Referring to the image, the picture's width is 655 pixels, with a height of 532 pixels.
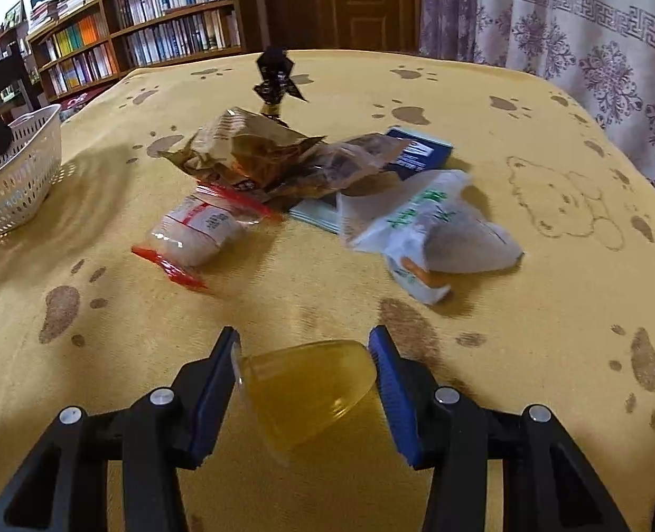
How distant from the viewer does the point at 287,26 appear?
1.34 m

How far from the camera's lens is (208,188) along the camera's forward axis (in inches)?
7.58

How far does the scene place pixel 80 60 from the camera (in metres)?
1.30

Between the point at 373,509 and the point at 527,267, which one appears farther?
the point at 527,267

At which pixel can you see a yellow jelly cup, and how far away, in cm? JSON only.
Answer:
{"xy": [308, 388], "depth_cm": 10.2}

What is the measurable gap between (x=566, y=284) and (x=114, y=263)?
11.29 inches

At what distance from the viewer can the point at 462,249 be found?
15.1 cm

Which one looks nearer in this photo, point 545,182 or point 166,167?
point 545,182

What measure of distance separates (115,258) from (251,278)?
10.2cm

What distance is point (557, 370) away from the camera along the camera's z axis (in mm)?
126

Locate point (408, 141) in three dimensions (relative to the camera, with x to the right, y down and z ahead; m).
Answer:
(0.048, -0.073, 0.178)

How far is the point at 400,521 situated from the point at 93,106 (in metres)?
0.58

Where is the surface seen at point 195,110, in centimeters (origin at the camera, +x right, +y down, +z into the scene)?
(-15.1, -18.1, 32.5)

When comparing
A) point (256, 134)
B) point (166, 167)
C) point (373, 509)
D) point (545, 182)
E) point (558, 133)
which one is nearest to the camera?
point (373, 509)

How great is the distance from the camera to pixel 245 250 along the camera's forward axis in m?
0.18

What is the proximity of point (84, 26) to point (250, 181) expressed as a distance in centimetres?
219.5

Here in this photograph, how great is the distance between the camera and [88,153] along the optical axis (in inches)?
11.02

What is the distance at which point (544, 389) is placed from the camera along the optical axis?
121mm
